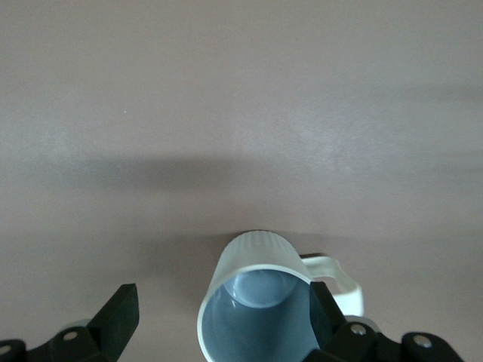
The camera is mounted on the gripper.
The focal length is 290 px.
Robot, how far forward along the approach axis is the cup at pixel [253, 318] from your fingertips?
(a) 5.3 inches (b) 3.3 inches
(b) 3.3 inches
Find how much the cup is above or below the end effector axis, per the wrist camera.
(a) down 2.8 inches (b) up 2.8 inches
(a) down 2.8 inches
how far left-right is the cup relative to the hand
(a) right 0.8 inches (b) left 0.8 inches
(a) right 0.8 inches
